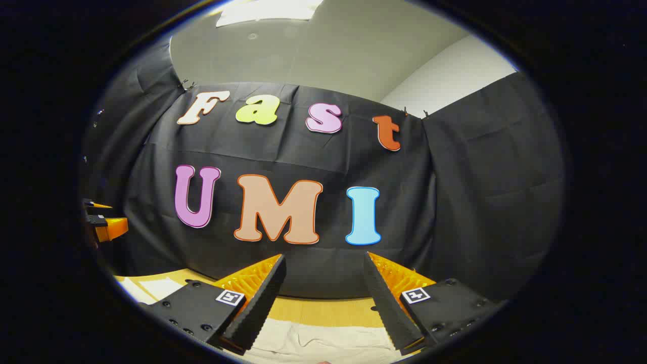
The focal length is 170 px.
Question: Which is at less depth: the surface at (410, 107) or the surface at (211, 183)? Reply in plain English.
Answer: Pretty sure it's the surface at (211, 183).

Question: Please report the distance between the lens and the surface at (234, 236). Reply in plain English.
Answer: Somewhere near 595 millimetres.

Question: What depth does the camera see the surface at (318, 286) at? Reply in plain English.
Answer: It's 584 millimetres away.

